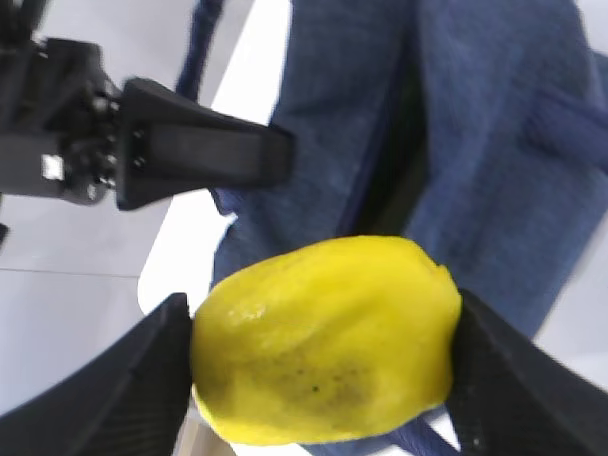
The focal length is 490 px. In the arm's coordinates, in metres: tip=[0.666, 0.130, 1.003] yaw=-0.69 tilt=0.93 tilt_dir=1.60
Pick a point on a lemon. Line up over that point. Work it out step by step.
Lemon: pixel (326, 340)
Spot straight below the gripper: (317, 324)
Gap right in the picture ≈ 0.015 m
Gap up in the picture ≈ -0.003 m
Picture right, in the arm's axes = (cos(yaw), sin(yaw)) = (cos(-0.69), sin(-0.69)) = (0.771, -0.637)
Picture up, in the arm's axes = (-sin(yaw), cos(yaw)) = (0.637, 0.771)
Move = gap right × picture right + gap up × picture up = 0.015 × (0.771, -0.637) + (-0.003) × (0.637, 0.771) = (0.010, -0.012) m
Target = tip + move = (0.666, 0.130) + (0.010, -0.012) = (0.676, 0.118) m
Distance to move = √(0.010² + (-0.012)²) = 0.016 m
Lined up to begin with (within 0.02 m)? 0.016 < 0.02, so yes
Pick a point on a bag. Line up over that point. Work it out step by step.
Bag: pixel (471, 149)
Spot straight below the gripper: (317, 324)
Gap right in the picture ≈ 0.017 m
Gap up in the picture ≈ 0.062 m
Picture right, in the arm's axes = (cos(yaw), sin(yaw)) = (cos(-0.69), sin(-0.69)) = (0.771, -0.637)
Picture up, in the arm's axes = (-sin(yaw), cos(yaw)) = (0.637, 0.771)
Move = gap right × picture right + gap up × picture up = 0.017 × (0.771, -0.637) + 0.062 × (0.637, 0.771) = (0.053, 0.037) m
Target = tip + move = (0.666, 0.130) + (0.053, 0.037) = (0.719, 0.167) m
Distance to move = √(0.053² + 0.037²) = 0.065 m
Lined up to begin with (within 0.02 m)? 0.065 ≥ 0.02, so no
